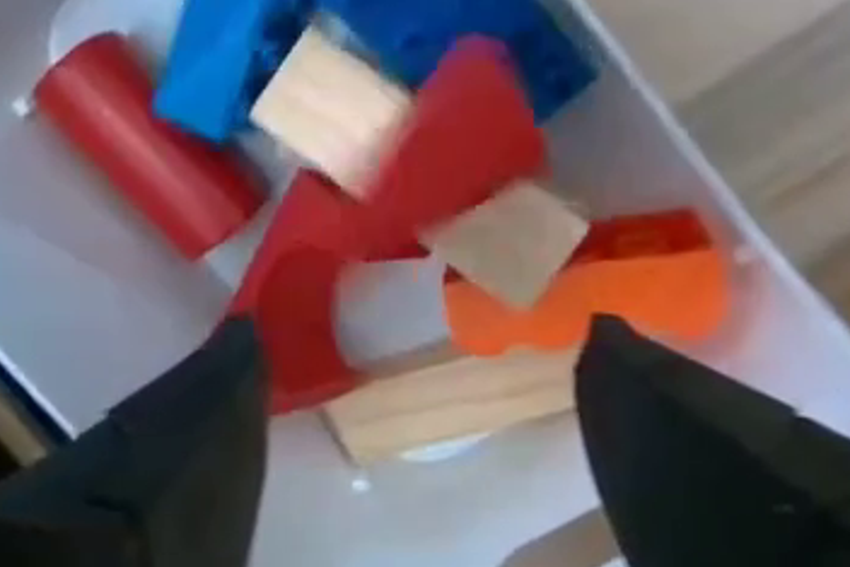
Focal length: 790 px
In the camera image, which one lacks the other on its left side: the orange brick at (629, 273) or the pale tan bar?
the pale tan bar
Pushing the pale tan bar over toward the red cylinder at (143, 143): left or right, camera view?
left
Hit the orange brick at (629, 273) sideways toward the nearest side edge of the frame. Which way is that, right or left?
right
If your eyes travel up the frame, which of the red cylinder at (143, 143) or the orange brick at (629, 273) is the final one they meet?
the red cylinder
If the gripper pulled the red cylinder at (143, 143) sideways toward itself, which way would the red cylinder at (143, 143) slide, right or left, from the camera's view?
right
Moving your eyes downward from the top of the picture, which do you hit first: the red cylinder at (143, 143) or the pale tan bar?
the red cylinder
